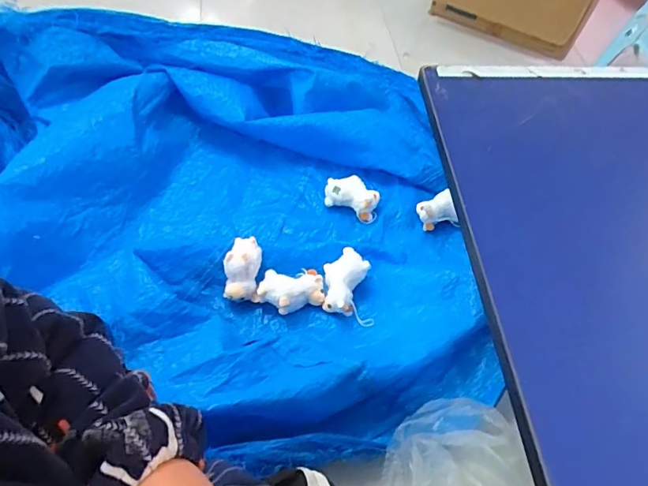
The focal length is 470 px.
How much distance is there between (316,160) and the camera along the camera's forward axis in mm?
1107

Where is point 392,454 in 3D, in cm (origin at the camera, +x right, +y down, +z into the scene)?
(8.9, 27.5, 60.5)

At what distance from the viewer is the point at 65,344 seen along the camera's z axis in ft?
0.997

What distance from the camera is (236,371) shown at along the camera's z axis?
74.2 centimetres

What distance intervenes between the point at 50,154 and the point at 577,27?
149.7cm

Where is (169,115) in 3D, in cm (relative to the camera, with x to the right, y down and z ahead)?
(-35.4, -29.2, 106.7)

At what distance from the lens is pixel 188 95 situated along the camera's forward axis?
1.058m

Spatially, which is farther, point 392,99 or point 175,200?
point 392,99

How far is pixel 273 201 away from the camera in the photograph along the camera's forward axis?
1064mm

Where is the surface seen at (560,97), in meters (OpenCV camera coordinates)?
(0.235, -0.145, 0.463)

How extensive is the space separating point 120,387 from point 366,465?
543 millimetres

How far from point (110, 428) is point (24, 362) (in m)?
0.061

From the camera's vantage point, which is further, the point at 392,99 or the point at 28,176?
the point at 392,99

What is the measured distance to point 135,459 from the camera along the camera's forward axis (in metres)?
0.257

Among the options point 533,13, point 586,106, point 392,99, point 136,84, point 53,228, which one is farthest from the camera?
point 533,13

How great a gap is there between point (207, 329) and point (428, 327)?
0.388 meters

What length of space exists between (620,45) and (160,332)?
1.402 meters

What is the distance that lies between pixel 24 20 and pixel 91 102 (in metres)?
0.193

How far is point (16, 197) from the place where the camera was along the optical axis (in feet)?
2.564

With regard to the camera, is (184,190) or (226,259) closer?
(226,259)

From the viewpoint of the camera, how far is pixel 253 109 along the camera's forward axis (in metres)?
1.062

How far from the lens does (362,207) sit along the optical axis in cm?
103.2

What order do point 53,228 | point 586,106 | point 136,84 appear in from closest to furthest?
1. point 586,106
2. point 53,228
3. point 136,84
